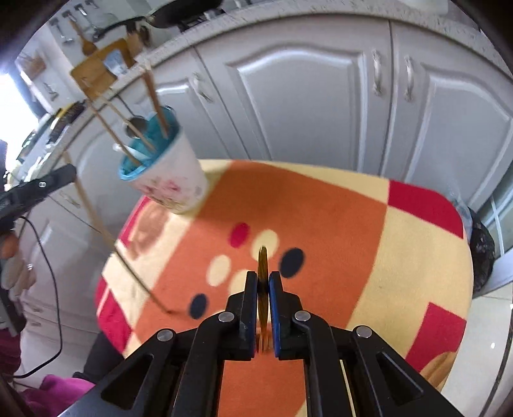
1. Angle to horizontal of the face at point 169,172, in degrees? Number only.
83
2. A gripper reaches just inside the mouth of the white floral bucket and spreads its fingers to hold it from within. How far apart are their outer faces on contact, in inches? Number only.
4
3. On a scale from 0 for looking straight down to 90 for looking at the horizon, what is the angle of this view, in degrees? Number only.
38
